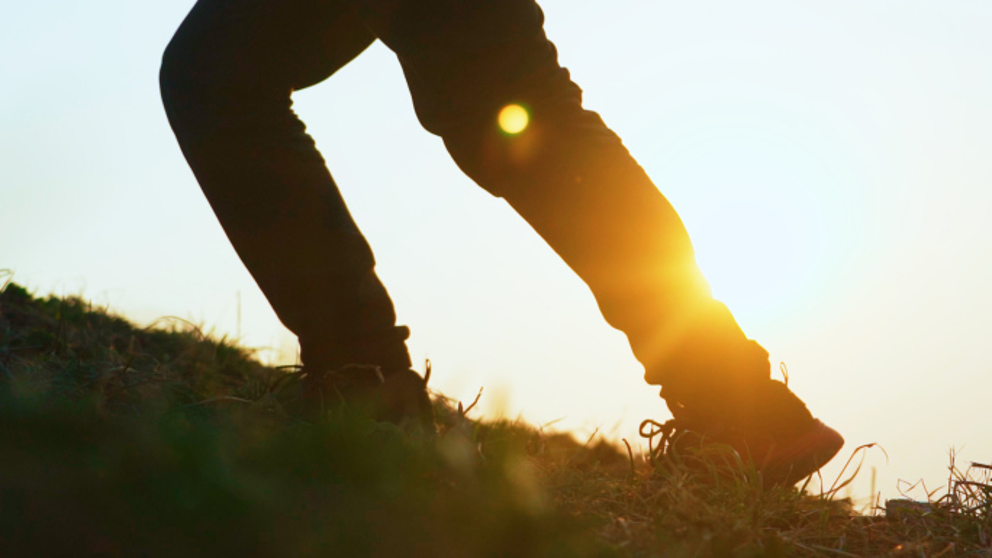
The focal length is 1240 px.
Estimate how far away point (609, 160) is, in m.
1.547
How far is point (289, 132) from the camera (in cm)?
167.0
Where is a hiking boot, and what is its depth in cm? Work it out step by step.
Pixel: (750, 436)
Opposite edges: (641, 432), (843, 439)
Span in pixels = sqrt((843 - 641)^2 + (439 - 432)^2) = 202 px
Real span: about 25.0 cm
Depth = focal length * real span / span in pixels = 1240 * 25.0 / 202 = 153.5 cm
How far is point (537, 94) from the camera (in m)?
1.520
